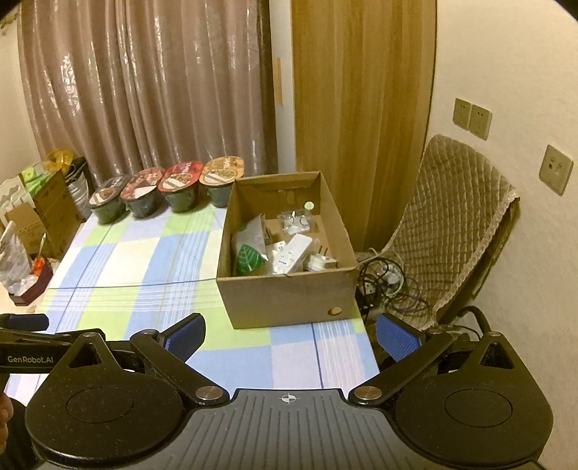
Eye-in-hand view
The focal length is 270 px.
Prompt: What's the range from the camera to the padded chair?
Response: Roughly 61.3 centimetres

Prompt: Is the open cardboard box @ (289, 300) or is pixel (220, 115) the farther one from the camera?
Response: Pixel (220, 115)

